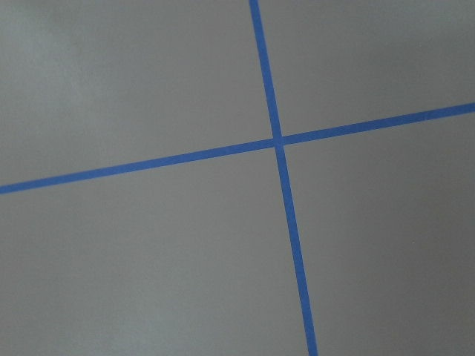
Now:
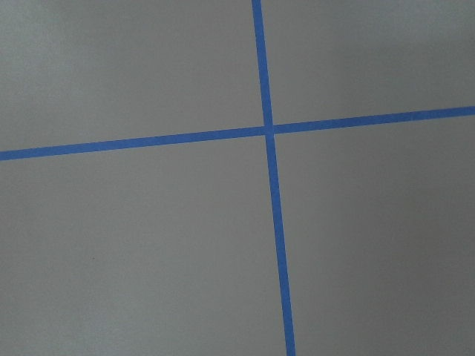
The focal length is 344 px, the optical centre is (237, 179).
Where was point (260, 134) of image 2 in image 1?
[270, 146]
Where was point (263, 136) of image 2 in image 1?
[273, 148]
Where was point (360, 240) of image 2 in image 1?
[379, 246]
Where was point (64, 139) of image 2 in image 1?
[86, 165]
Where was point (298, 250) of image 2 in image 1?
[316, 259]
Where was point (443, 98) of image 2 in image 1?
[458, 94]
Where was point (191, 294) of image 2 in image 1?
[212, 307]
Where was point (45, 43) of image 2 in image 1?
[62, 76]
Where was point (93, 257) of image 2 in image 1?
[119, 275]
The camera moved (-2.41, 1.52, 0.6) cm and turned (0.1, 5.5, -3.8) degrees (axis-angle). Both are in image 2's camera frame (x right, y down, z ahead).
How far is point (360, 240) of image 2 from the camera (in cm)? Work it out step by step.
Match in image 1: (379, 246)
Lens distortion: small
Corrected for the turn = (379, 246) rotated by (-0.1, -5.5, 3.8) degrees = (337, 252)
Parallax in x = 337 - 360 = -23 px
Pixels from centre = 337 - 237 = 100 px
Depth = (focal length · move right - pixels from centre · move ahead) / parallax = (344 · (-2.41) - 100 · 0.6) / (-23) = (-829.04 - 60) / (-23) = -889.04 / (-23) = 38.7 cm
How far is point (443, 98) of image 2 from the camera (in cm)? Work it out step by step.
Match in image 1: (458, 94)
Lens distortion: small
Corrected for the turn = (458, 94) rotated by (-0.1, -5.5, 3.8) degrees = (419, 112)
Parallax in x = 419 - 443 = -24 px
Pixels from centre = 419 - 237 = 182 px
Depth = (focal length · move right - pixels from centre · move ahead) / parallax = (344 · (-2.41) - 182 · 0.6) / (-24) = (-829.04 - 109.2) / (-24) = -938.24 / (-24) = 39.1 cm
